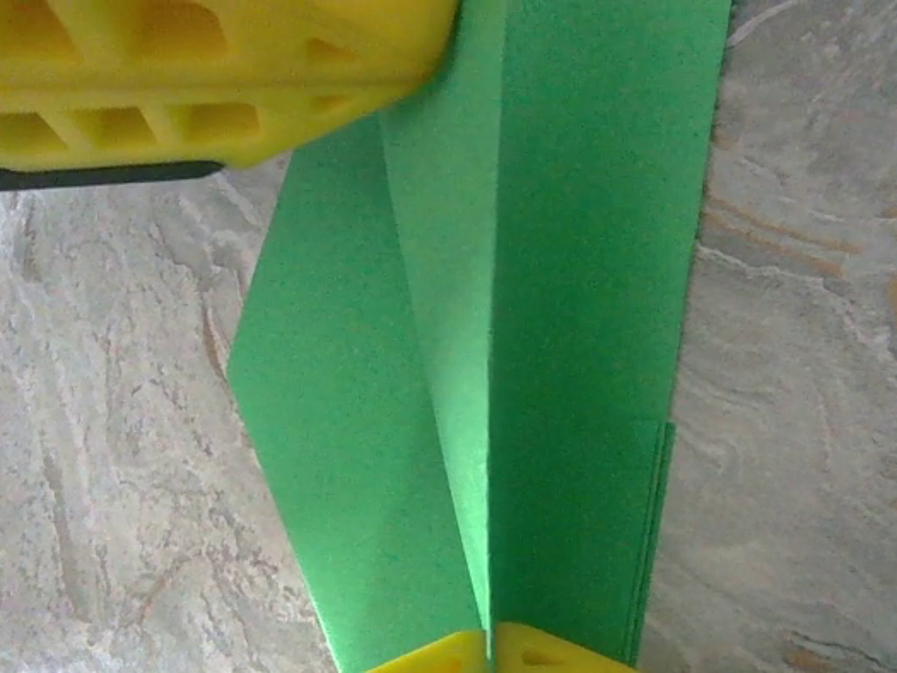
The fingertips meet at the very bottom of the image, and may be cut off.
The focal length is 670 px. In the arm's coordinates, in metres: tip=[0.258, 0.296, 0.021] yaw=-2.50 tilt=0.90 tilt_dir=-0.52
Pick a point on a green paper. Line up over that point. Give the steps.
Green paper: pixel (513, 251)
Spot straight below the gripper: (508, 662)
Error right in the image ~ 0.010 m
Error up in the image ~ 0.057 m
Image right, in the arm's axes = (cos(yaw), sin(yaw)) = (cos(-2.50), sin(-2.50)) = (-0.801, -0.598)
Image up, in the arm's axes = (-sin(yaw), cos(yaw)) = (0.598, -0.801)
Move = error right * image right + error up * image up = 0.010 * (-0.801, -0.598) + 0.057 * (0.598, -0.801) = (0.026, -0.052) m
Goal = tip + move = (0.258, 0.296) + (0.026, -0.052) = (0.284, 0.244) m
Distance to move = sqrt(0.026**2 + (-0.052)**2) = 0.058 m
Lined up to begin with (within 0.02 m)? 0.058 >= 0.02, so no
